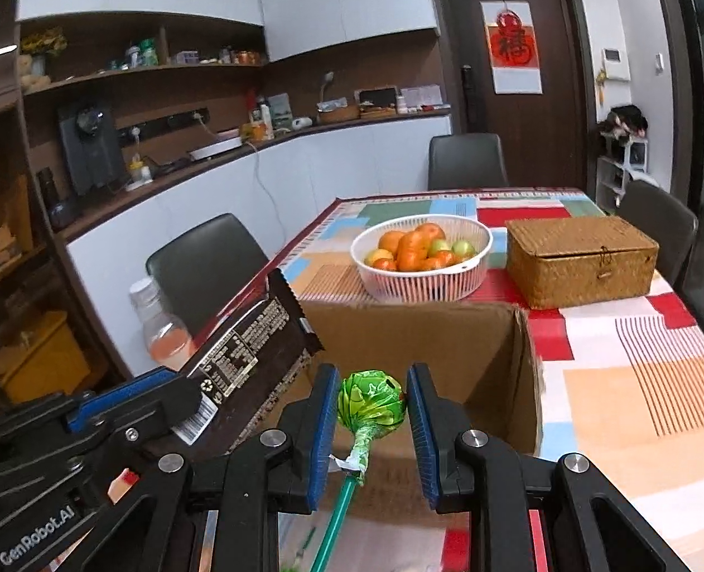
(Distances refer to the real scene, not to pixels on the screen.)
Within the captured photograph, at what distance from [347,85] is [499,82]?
40.09 inches

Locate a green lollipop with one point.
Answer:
[371,402]

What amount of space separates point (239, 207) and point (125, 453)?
4.905ft

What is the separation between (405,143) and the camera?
1.829 meters

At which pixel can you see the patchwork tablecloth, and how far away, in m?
(647, 399), 0.280 m

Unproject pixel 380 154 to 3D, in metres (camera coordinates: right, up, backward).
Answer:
(0.161, 0.764, -1.902)

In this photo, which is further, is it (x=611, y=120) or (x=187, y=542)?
(x=611, y=120)

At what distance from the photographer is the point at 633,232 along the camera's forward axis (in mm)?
445

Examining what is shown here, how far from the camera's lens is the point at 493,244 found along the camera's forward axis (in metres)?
0.706

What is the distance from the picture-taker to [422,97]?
1.864 metres

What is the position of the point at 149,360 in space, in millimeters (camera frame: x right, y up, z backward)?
(-685, -249, -997)

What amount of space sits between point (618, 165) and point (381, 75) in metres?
1.565

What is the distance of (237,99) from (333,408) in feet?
7.826

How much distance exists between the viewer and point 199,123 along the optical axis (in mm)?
1658

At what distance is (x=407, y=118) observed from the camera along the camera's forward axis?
175.4 centimetres

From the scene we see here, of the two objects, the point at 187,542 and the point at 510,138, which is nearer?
the point at 187,542

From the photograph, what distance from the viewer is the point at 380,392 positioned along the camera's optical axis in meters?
0.108

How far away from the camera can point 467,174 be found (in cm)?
152.5
